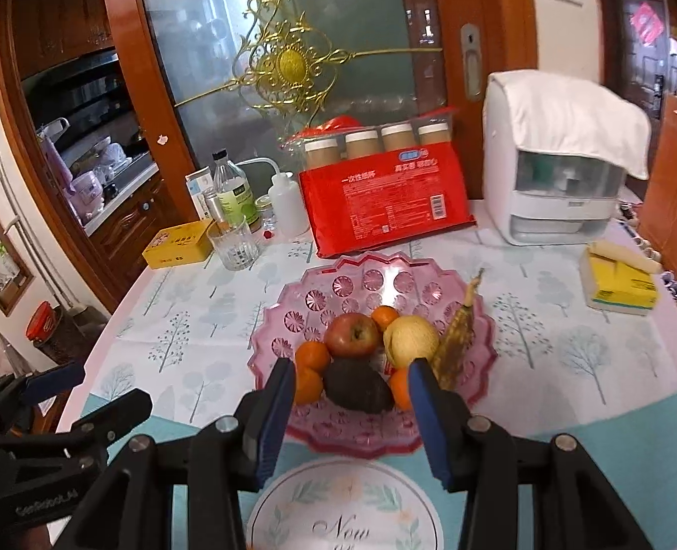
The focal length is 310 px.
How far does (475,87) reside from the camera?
0.473 m

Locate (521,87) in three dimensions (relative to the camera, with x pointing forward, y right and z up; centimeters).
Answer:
(31.0, 25.0, 26.5)

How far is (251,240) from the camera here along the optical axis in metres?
0.575

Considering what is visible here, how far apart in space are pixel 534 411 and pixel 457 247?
12.25 inches

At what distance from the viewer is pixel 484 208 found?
1.901 ft

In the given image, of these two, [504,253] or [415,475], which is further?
[504,253]

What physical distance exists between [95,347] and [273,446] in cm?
66.4

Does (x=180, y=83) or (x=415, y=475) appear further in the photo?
(x=180, y=83)

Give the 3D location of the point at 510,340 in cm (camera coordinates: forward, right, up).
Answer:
(35.4, 22.8, -8.6)

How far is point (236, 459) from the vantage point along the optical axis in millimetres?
69

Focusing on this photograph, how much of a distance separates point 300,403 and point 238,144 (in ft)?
1.962

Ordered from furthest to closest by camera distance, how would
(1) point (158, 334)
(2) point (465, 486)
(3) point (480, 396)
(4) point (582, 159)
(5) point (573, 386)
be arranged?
1. (1) point (158, 334)
2. (4) point (582, 159)
3. (5) point (573, 386)
4. (3) point (480, 396)
5. (2) point (465, 486)

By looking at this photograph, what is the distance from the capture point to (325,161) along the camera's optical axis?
47.1cm

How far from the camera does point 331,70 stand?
509 mm

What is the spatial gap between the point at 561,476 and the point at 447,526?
0.261m

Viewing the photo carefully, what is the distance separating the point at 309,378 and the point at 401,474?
14.4cm

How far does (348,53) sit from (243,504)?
2.415 ft

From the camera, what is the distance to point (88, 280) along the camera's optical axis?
1051 mm

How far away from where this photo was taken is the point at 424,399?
0.094 m

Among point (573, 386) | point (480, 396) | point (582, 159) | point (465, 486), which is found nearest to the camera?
point (465, 486)

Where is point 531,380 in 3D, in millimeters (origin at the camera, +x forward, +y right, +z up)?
(305, 236, -129)

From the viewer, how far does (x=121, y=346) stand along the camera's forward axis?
19.03 inches

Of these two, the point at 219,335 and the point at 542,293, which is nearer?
the point at 542,293
